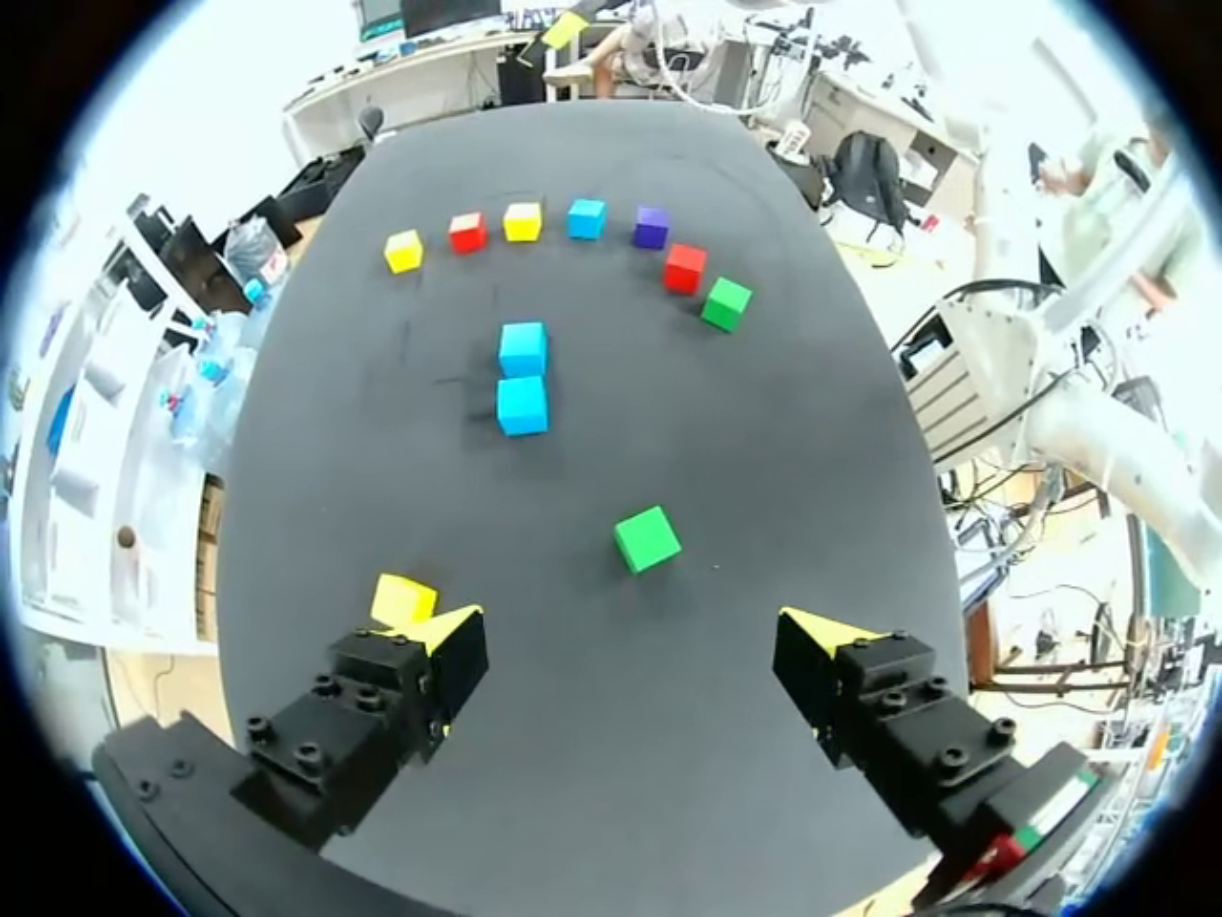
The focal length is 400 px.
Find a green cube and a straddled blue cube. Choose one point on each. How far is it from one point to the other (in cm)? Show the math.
Green cube: pixel (646, 539), depth ≈ 23.1 cm
Straddled blue cube: pixel (520, 396), depth ≈ 25.7 cm
Offset across the image ≈ 12.1 cm
Depth offset = 25.7 - 23.1 = 2.6 cm
Distance = √(offset across the image² + depth offset²) = √(12.1² + 2.6²) = 12.4 cm
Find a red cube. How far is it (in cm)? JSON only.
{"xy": [684, 262], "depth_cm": 31.1}
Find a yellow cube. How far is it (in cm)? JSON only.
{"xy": [524, 218], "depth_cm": 32.4}
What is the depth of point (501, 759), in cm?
20.3
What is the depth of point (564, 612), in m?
0.241
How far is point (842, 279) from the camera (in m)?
0.369
